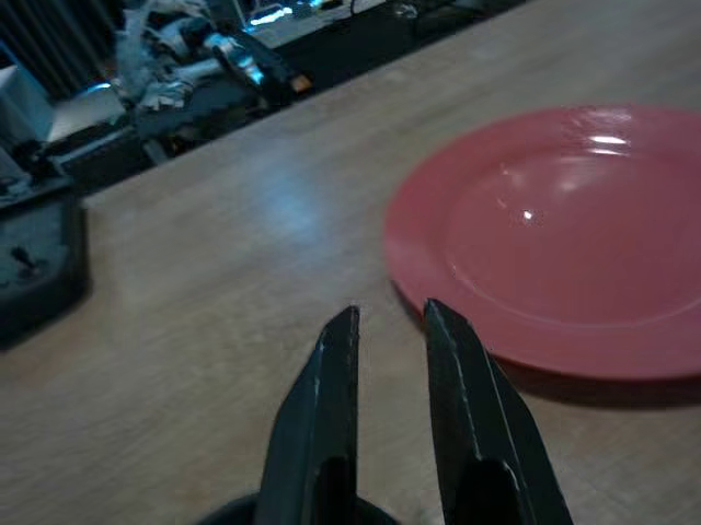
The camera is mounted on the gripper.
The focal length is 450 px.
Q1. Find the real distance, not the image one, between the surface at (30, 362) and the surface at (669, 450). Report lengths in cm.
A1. 34.6 centimetres.

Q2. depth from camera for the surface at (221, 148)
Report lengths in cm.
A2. 46.6 centimetres.

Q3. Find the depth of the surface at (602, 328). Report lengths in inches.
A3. 7.7 inches.

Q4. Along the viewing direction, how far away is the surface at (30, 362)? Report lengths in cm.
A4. 28.6 centimetres.

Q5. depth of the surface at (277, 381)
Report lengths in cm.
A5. 23.0 centimetres.

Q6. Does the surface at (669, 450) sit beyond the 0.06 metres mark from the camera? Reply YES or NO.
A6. YES.

